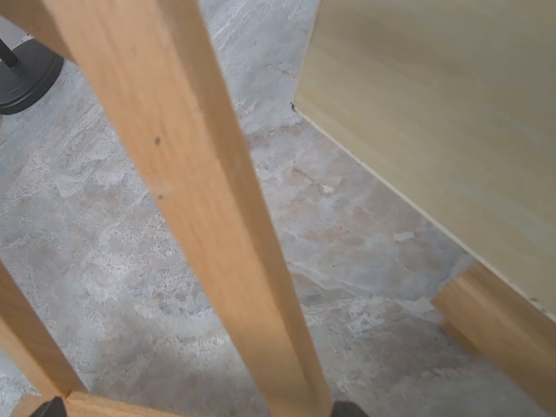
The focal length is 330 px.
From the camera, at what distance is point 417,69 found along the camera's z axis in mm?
151

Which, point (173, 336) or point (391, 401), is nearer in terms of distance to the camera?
point (391, 401)

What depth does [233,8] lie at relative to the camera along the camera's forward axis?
371 mm

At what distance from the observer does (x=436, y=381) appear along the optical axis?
19.2 centimetres

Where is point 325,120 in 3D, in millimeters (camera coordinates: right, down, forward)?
(24, -46, 203)

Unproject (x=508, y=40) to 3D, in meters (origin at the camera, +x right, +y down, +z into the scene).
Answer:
(0.069, -0.049, 0.127)

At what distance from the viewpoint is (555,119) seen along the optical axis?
124mm

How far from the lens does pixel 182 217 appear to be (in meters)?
0.07

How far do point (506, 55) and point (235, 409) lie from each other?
0.19 metres

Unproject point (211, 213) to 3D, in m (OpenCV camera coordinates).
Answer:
(-0.015, 0.001, 0.072)

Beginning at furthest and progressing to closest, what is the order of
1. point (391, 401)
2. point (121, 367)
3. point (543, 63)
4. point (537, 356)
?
point (121, 367)
point (391, 401)
point (537, 356)
point (543, 63)

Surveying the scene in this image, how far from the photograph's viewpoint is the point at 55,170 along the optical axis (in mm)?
311

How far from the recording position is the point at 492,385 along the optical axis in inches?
7.45

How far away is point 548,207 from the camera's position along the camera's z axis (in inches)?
5.19

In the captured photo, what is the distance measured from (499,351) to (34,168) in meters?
0.40

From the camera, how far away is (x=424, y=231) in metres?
0.23

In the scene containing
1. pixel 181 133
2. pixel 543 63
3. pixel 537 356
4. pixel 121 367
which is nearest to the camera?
pixel 181 133

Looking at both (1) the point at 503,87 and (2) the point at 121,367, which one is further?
(2) the point at 121,367

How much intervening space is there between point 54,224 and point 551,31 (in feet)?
1.10

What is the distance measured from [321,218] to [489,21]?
0.13 m

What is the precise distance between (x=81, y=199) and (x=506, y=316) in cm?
31.0

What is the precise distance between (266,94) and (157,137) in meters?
0.25
